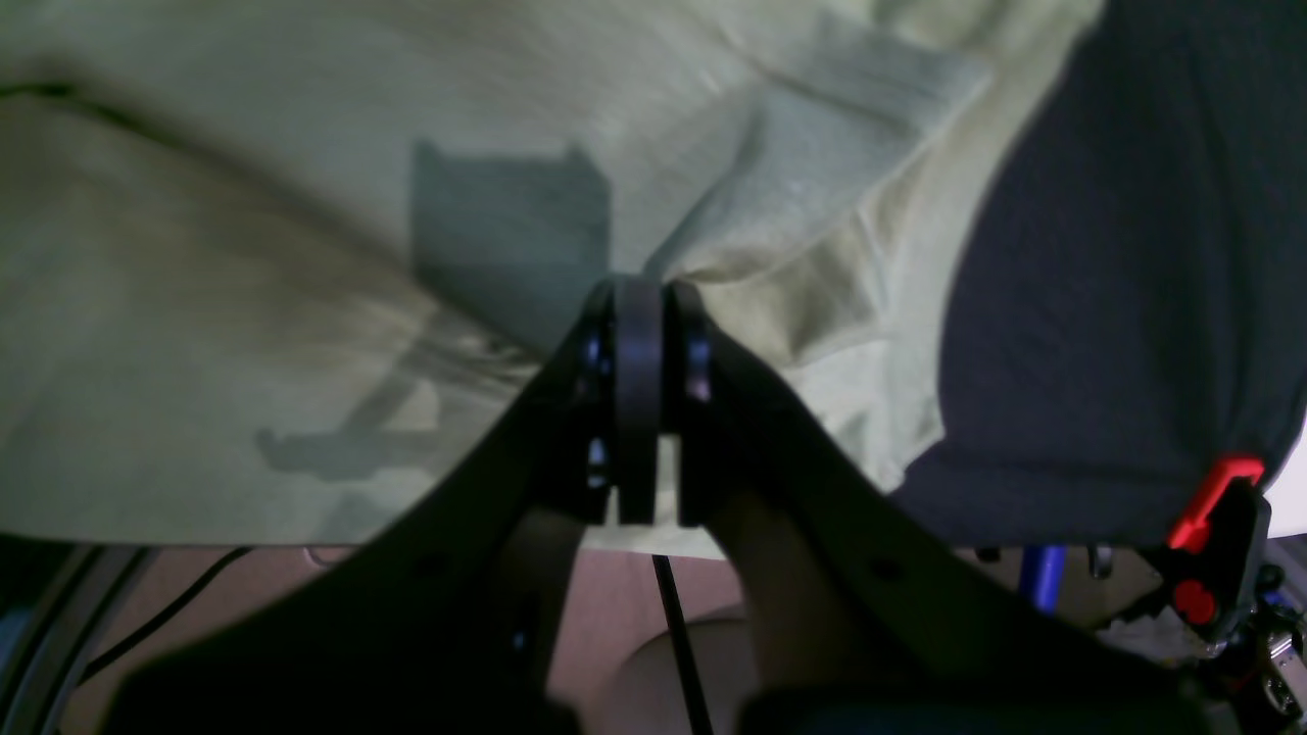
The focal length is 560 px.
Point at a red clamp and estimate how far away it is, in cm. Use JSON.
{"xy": [1216, 490], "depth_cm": 28.0}
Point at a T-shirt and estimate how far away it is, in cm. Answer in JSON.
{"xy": [254, 204], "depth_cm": 14.3}
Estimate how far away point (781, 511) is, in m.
0.067
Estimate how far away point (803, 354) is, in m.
0.191
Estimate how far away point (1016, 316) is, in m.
0.209
